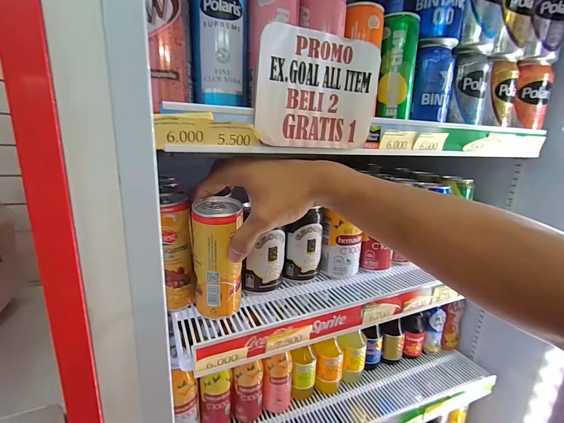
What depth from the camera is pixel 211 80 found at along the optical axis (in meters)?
0.259

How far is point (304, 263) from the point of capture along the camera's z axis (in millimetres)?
405

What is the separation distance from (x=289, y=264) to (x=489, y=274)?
235mm

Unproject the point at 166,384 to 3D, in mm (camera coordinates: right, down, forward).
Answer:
(-82, 122, 202)

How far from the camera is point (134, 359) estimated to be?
7.50 inches

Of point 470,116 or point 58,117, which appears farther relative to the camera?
point 470,116

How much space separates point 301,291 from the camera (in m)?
0.404

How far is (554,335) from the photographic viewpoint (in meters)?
0.225

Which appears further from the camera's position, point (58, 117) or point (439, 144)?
point (439, 144)

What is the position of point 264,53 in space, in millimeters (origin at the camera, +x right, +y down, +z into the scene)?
(-15, -140, 254)

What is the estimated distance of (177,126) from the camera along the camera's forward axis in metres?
0.247

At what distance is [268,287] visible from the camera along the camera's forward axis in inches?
14.92

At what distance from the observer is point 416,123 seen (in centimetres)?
35.4

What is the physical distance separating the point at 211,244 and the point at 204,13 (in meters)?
0.208

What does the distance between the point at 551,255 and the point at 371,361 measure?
0.442 metres

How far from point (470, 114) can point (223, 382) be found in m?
0.524

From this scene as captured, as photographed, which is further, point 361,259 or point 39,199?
point 361,259

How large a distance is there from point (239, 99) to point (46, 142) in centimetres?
17.1

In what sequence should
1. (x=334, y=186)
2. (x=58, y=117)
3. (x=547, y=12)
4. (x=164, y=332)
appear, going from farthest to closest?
1. (x=547, y=12)
2. (x=334, y=186)
3. (x=164, y=332)
4. (x=58, y=117)

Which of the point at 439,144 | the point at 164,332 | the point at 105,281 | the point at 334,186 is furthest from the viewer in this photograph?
the point at 439,144

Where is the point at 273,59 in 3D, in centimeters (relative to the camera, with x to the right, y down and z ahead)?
(-0.8, -13.7, 26.0)

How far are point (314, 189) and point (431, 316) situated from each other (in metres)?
0.494

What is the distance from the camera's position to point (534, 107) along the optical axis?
17.48 inches
